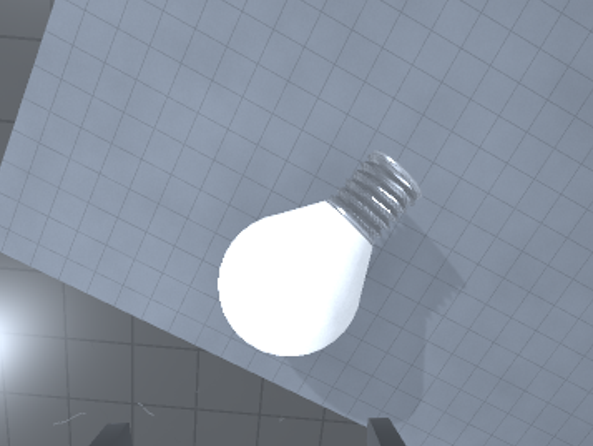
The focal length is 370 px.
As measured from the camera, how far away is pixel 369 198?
0.140m

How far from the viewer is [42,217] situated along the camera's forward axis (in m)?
0.170

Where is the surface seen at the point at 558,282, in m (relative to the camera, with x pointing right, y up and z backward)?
(0.125, -0.030, -0.184)

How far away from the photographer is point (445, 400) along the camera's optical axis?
0.186 metres

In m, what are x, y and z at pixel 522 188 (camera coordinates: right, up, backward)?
(0.101, 0.013, -0.180)

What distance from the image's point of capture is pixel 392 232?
178 mm

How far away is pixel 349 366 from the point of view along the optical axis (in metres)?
0.183

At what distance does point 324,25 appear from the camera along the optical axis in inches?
6.71

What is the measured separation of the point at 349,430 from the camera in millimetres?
186

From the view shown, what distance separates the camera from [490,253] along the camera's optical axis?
0.595 feet

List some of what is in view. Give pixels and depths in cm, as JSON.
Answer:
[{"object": "bulb", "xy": [311, 262], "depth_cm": 12.5}]
